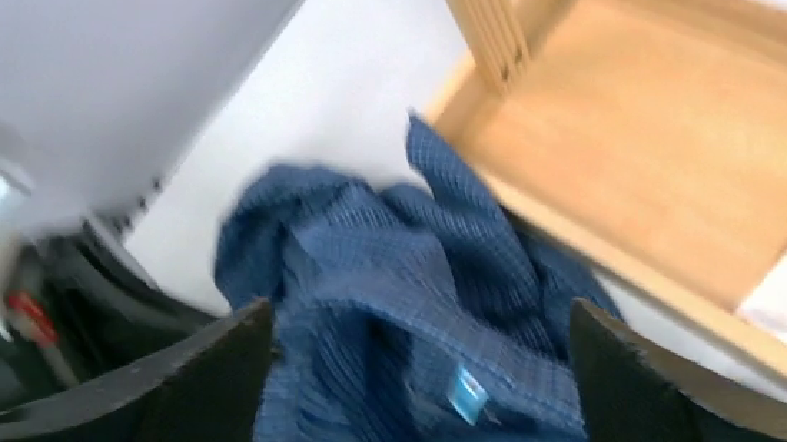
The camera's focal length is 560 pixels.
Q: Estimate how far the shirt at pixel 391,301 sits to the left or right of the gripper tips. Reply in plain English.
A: About 1.7 cm to the left, I think.
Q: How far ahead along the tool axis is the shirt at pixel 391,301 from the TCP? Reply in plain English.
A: Estimated 8.3 cm.
